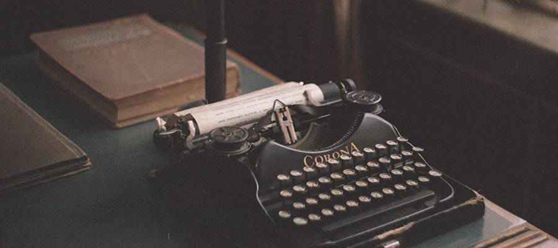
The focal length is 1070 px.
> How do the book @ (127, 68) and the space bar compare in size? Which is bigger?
book
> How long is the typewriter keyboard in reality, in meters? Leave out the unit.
0.21
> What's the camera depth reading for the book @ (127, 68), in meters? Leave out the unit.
1.57
